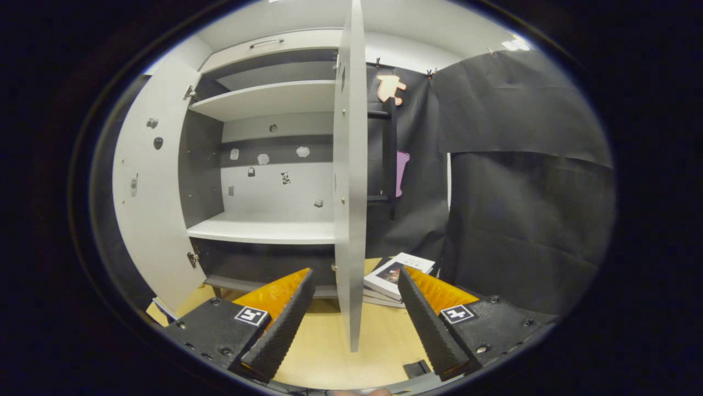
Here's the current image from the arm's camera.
**Find the depth of the cabinet shelves at column 263, row 231. Answer in inches. Round it.**
approx. 17 inches

**Depth reading at pixel column 497, row 213 in inches? Round it.**
approx. 22 inches

**Please report the distance between the lens and pixel column 458, row 127. Answer in inches. Round it.**
approx. 28 inches

